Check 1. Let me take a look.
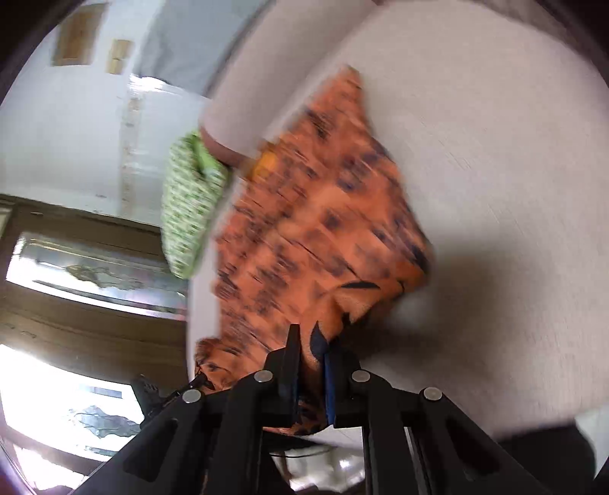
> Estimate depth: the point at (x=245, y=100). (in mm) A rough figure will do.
About 526mm.
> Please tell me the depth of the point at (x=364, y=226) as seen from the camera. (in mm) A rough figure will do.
I'd say 206mm.
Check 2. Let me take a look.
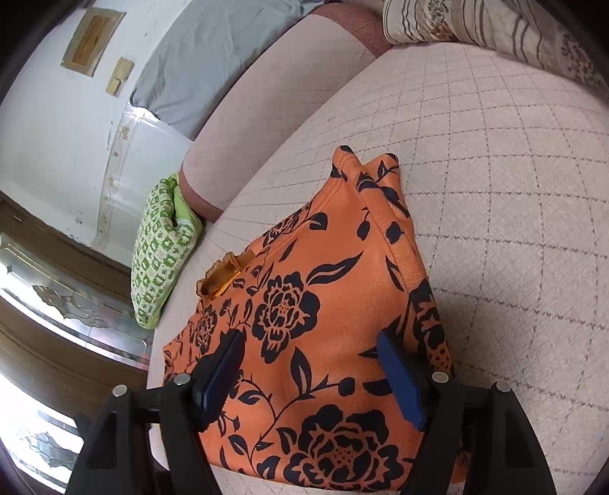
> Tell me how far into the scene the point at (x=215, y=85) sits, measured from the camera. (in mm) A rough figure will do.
It's about 510mm away.
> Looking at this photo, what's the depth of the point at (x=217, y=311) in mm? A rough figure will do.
Close to 285mm.
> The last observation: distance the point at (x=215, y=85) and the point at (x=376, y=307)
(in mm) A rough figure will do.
Somewhere around 753mm.
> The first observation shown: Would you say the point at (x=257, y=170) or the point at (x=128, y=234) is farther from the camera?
The point at (x=128, y=234), I'd say.
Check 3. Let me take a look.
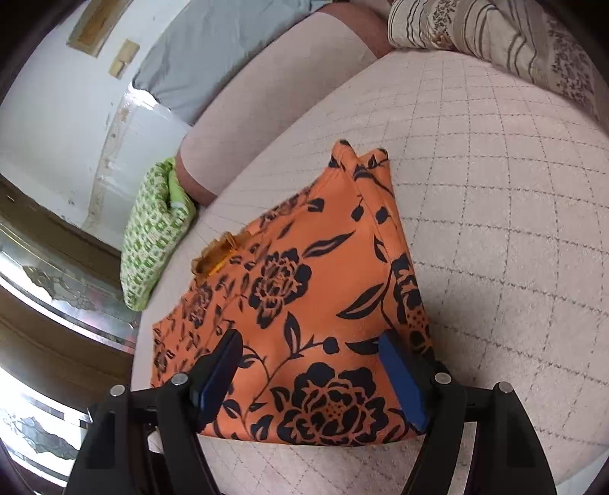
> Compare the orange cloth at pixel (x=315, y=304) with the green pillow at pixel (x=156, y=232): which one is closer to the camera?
Closer: the orange cloth
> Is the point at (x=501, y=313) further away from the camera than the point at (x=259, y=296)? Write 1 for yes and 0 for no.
0
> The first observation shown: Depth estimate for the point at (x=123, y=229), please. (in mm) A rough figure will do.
It's 1082mm away.
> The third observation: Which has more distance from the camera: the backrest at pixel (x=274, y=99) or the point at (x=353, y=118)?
The backrest at pixel (x=274, y=99) is further away.
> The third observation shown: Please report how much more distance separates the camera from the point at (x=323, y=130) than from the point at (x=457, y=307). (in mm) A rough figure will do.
Just about 244mm.
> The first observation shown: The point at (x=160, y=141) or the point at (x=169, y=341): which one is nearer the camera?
That's the point at (x=160, y=141).
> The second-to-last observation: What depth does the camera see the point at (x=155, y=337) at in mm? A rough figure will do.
858mm, roughly.
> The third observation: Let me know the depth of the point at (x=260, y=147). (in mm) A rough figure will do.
Looks like 581mm.
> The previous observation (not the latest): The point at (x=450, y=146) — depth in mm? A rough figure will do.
156mm, roughly.
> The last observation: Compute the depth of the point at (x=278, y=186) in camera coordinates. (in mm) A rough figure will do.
It's roughly 382mm from the lens.
